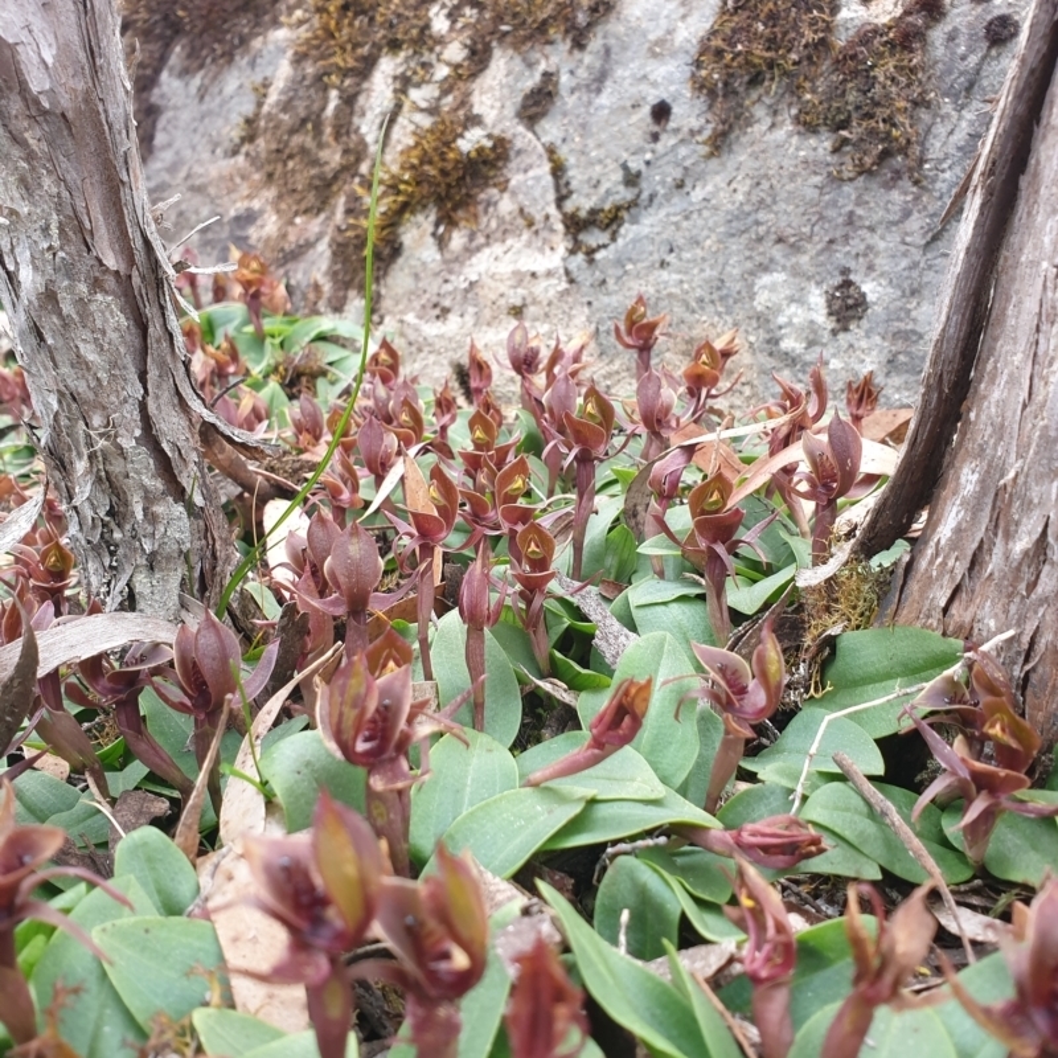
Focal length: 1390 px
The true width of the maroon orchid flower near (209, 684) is three centimetres.
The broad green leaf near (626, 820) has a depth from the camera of thirty-five centimetres.
